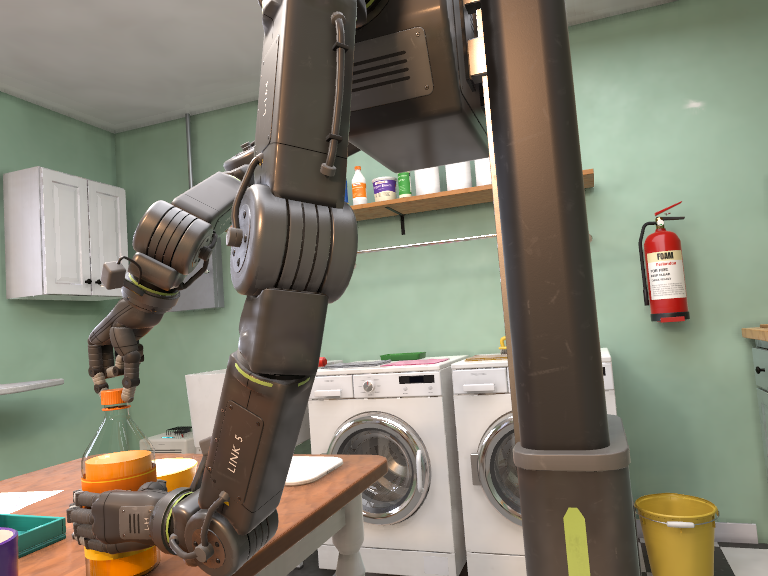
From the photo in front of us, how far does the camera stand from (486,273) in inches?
111.94

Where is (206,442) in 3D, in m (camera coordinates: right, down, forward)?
(-0.187, 0.163, 0.604)

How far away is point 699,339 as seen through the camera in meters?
2.510

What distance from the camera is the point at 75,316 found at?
3.299 m

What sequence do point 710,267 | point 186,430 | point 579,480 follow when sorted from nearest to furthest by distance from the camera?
point 579,480 < point 710,267 < point 186,430

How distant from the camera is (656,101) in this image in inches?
102.69

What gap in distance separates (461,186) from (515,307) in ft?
6.964

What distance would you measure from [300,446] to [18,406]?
1450 mm

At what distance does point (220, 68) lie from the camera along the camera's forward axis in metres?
2.923

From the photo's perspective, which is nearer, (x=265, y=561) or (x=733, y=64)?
(x=265, y=561)

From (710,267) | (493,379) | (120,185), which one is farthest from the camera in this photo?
(120,185)

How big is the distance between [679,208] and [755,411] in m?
0.923

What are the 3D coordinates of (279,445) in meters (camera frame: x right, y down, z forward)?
(-0.092, 0.139, 0.506)

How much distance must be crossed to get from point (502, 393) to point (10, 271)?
2.508 meters

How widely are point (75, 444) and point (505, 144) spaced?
338.0 centimetres

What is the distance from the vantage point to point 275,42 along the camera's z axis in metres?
0.488

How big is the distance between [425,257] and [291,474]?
6.621 ft

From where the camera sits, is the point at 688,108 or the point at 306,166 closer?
the point at 306,166

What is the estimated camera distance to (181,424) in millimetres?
3437

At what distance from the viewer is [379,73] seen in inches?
24.31

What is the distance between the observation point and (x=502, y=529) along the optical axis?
2.198 metres

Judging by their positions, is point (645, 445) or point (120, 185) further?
point (120, 185)

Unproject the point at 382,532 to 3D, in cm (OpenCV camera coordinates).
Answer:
(-0.6, 99.9, 234.2)
